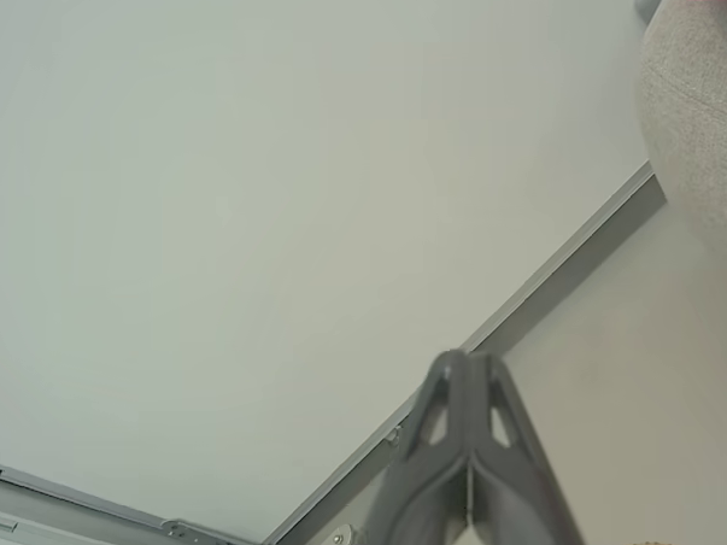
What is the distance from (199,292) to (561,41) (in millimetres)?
513

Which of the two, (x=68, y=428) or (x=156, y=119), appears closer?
(x=156, y=119)

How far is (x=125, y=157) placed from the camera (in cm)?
69.2

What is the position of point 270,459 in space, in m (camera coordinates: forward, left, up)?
(0.927, 0.148, -0.296)

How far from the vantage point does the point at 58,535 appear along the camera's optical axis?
821 mm

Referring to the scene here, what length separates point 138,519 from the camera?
975mm

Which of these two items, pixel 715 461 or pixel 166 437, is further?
pixel 166 437

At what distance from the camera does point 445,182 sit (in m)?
0.717

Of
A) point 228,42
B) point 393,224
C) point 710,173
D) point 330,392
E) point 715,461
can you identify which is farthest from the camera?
point 330,392

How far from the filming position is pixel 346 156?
699 millimetres

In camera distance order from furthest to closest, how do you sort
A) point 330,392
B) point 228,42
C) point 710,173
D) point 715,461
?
point 330,392
point 228,42
point 715,461
point 710,173

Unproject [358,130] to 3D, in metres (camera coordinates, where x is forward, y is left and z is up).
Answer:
(0.686, 0.003, 0.154)

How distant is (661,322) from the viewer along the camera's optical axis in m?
0.664

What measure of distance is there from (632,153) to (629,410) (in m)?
0.311

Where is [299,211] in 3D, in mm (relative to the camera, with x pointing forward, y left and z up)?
(728, 73, 70)

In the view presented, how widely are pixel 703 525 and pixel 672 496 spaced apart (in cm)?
4.4

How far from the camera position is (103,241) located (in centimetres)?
73.7

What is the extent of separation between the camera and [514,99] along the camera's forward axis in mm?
672

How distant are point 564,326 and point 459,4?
428mm

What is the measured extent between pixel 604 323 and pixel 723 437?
24.5 centimetres

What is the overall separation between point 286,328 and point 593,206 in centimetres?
43.1

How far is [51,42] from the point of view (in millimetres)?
632

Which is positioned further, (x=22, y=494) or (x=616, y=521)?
(x=22, y=494)
